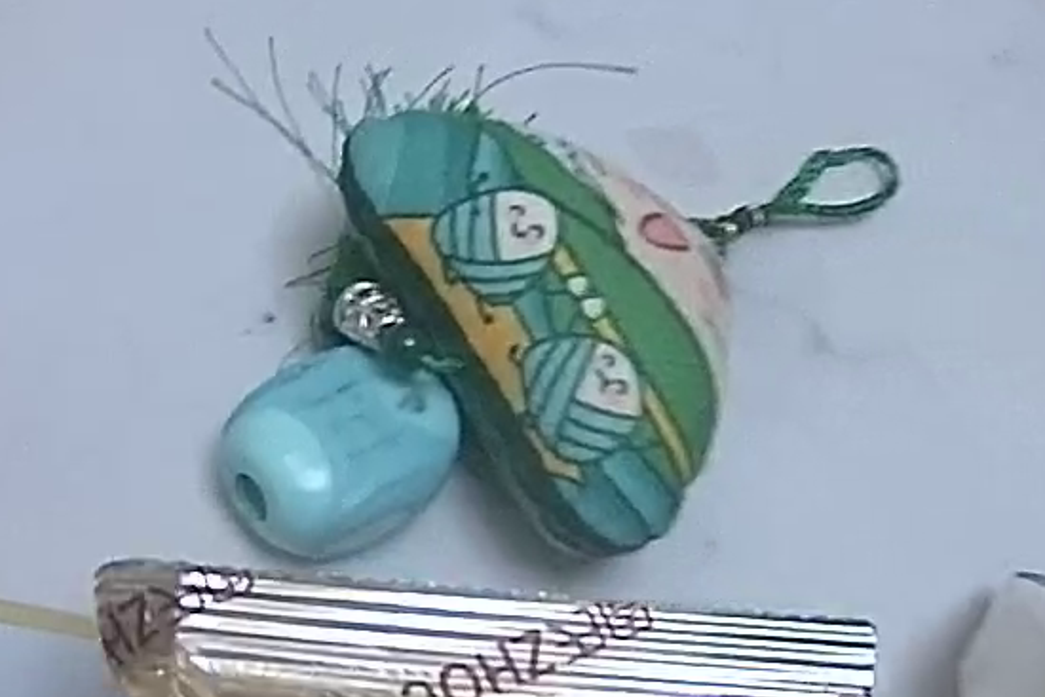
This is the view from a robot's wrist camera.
If I poke the right side of the small light blue bead located at (337, 479), as seen in the image, does it move closer to the green cloth pouch?
=> no
Sweeping a sheet leftward across the whole view, which ends up covered first: the small light blue bead located at (337, 479) or the green cloth pouch?
=> the green cloth pouch
When a scanner sweeps this picture from top to bottom, does it reach the small light blue bead located at (337, 479) earlier than the green cloth pouch?
=> no
If detections are sorted by top-left-origin y in ascending order, which comes first, the green cloth pouch or the small light blue bead located at (337, 479)?
=> the green cloth pouch
